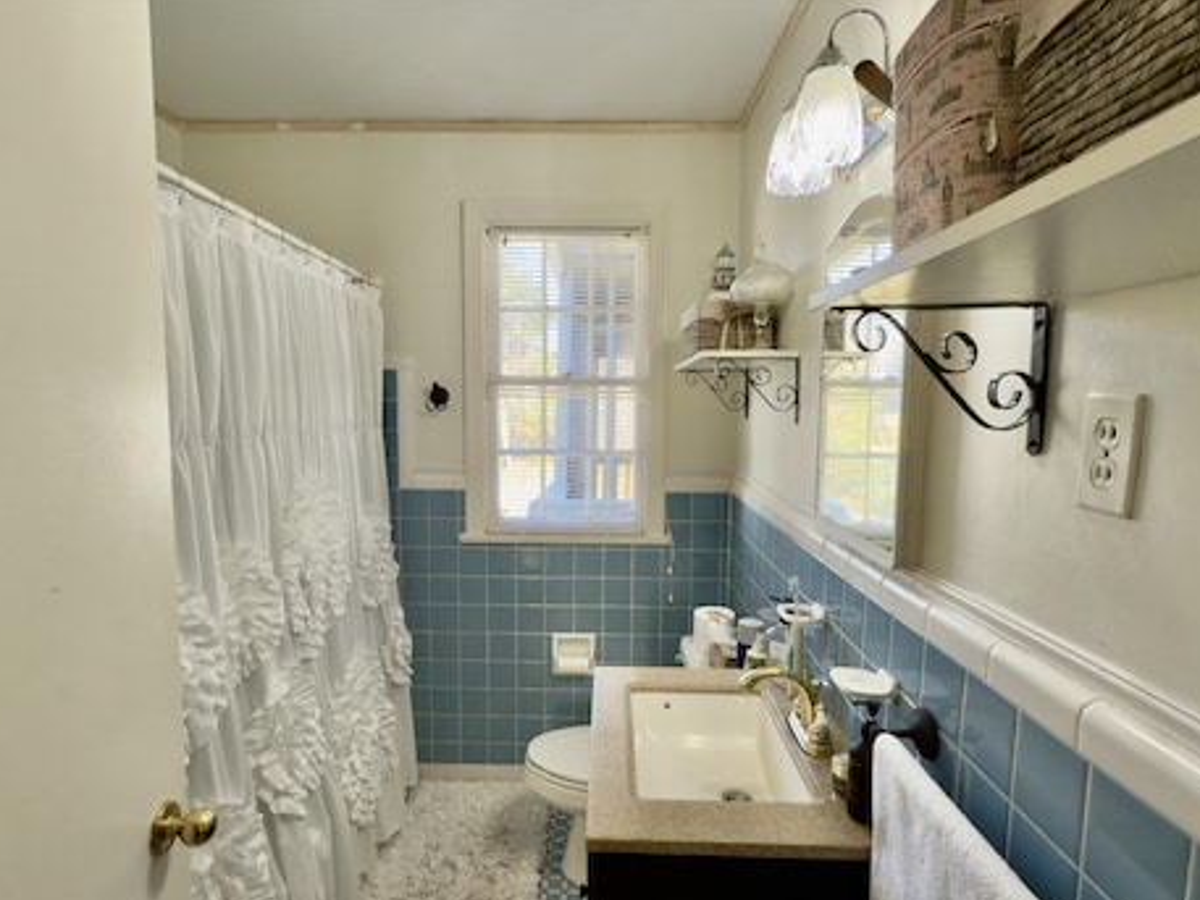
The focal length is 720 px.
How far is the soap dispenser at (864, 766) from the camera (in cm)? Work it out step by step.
Endpoints: (867, 720), (857, 823)
Real size ≈ 15.9 cm
Size in pixels = √((867 − 857)² + (823 − 720)²) = 103 px
Depth = focal length × real size / size in pixels = 720 × 15.9 / 103 = 111.1 cm
